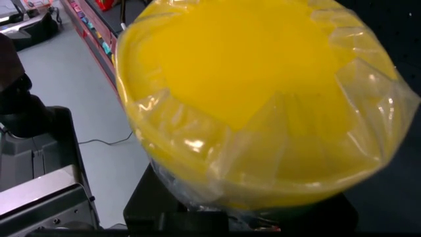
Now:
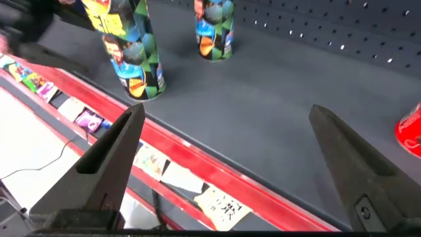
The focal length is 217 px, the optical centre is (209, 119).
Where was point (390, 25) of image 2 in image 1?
out of view
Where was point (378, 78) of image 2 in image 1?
out of view
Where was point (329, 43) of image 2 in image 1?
out of view
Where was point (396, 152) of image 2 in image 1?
out of view
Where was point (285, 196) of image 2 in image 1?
out of view
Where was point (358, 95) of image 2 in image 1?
out of view
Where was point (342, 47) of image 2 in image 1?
out of view
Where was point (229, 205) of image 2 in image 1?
out of view
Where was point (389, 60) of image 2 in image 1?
out of view
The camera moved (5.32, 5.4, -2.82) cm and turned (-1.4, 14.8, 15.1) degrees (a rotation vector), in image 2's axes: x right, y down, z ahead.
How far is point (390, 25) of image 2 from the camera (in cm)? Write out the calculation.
Match in image 1: out of view, so can't triangulate
Depth by eye ~ 32.8 cm
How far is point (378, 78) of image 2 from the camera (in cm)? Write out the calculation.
Match in image 1: out of view, so can't triangulate
Depth by eye ~ 35.3 cm
